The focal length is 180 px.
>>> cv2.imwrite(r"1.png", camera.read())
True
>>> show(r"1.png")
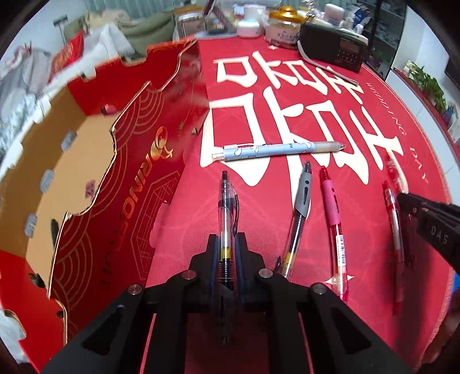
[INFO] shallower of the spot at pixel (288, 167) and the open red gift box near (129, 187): open red gift box near (129, 187)
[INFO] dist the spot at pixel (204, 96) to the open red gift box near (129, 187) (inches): 5
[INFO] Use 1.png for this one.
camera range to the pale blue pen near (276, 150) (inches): 6
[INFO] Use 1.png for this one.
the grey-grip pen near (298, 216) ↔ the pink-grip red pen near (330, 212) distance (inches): 1
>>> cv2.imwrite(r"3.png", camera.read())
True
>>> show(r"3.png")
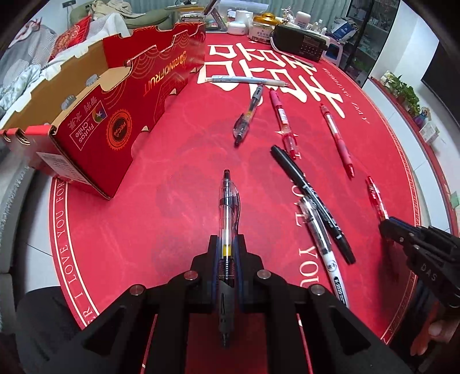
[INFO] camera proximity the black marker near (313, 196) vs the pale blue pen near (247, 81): black marker
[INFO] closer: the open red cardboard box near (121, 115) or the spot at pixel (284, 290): spot at pixel (284, 290)
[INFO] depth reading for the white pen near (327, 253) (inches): 5
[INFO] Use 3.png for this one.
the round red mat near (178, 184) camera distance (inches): 6
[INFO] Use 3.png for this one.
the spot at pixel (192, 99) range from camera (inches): 8
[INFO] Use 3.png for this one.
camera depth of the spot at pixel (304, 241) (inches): 5
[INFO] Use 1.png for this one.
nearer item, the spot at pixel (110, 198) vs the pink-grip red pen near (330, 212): spot at pixel (110, 198)
